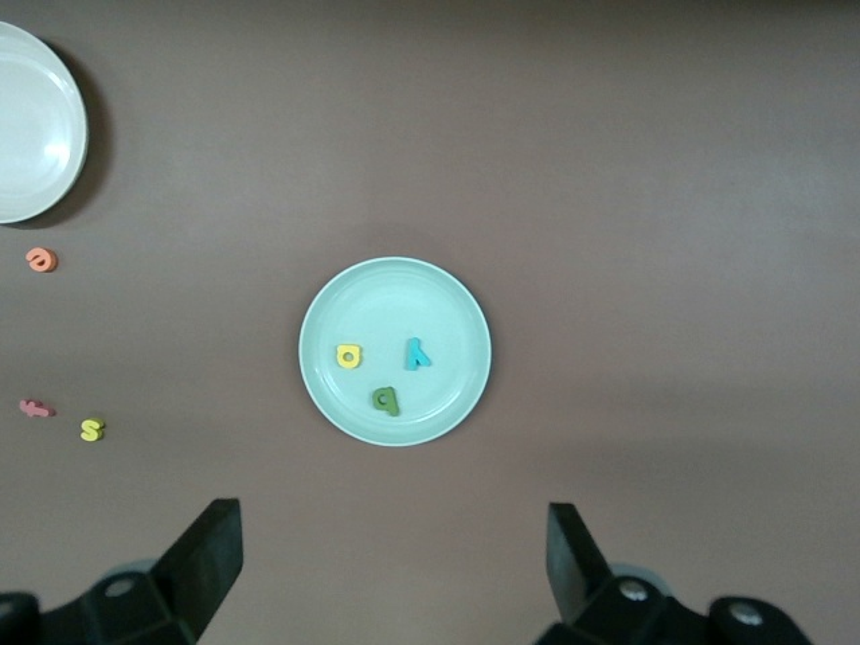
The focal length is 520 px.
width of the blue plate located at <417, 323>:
19.8 centimetres
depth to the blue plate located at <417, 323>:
55.2 centimetres
